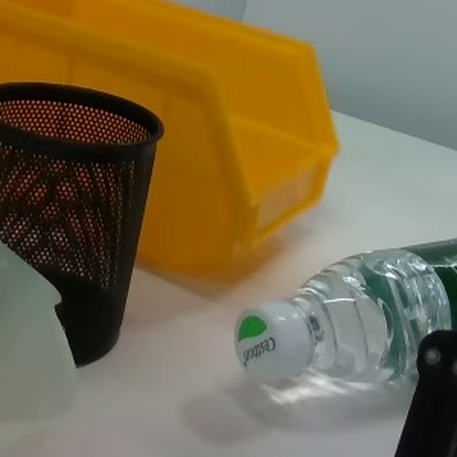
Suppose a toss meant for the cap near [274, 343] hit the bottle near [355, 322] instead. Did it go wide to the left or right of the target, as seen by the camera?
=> right
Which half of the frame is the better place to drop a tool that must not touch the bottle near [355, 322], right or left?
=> left
